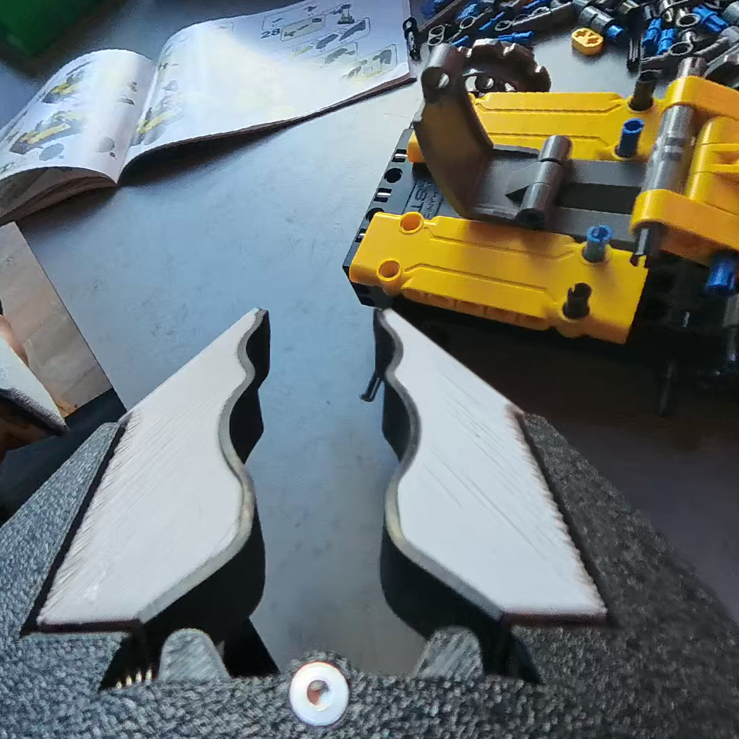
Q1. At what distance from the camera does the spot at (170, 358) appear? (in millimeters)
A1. 211 millimeters

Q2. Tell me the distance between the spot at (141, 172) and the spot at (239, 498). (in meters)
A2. 0.284 meters

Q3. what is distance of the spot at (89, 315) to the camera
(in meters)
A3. 0.244 meters

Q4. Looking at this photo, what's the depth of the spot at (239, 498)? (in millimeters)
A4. 77 millimeters

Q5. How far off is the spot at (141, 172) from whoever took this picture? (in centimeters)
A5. 29.5 centimeters

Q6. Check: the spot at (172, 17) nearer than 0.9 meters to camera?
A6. yes

